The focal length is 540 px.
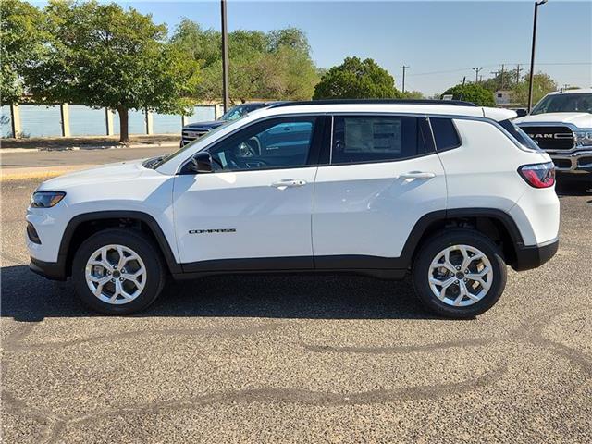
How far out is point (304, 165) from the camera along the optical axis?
14.7 feet

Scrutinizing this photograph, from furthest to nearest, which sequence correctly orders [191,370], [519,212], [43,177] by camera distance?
[43,177]
[519,212]
[191,370]

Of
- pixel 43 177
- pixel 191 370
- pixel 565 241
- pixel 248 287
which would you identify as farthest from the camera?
pixel 43 177

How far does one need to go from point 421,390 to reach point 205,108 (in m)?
39.9

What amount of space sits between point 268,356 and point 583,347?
232 centimetres

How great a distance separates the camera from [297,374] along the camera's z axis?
359cm

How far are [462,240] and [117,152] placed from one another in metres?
22.1

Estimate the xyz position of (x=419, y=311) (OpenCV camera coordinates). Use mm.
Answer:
(1072, 775, 4719)

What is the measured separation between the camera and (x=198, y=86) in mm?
41219

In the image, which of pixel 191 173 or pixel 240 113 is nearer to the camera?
pixel 191 173

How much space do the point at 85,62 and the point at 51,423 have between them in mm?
26528

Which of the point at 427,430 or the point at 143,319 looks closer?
the point at 427,430

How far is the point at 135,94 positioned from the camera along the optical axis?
88.6 ft

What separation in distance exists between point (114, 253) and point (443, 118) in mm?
2974

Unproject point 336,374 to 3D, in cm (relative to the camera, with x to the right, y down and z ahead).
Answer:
(27, 100, 358)

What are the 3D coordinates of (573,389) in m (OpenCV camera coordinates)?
(1.73, 1.05, 3.39)

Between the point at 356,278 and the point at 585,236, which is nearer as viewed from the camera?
the point at 356,278

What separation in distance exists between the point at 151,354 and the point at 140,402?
0.66 meters

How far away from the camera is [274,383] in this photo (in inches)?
137

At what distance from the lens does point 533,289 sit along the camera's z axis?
533cm

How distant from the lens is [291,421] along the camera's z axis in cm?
305

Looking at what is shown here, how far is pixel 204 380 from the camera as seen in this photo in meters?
3.51

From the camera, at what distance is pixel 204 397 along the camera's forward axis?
3312 mm
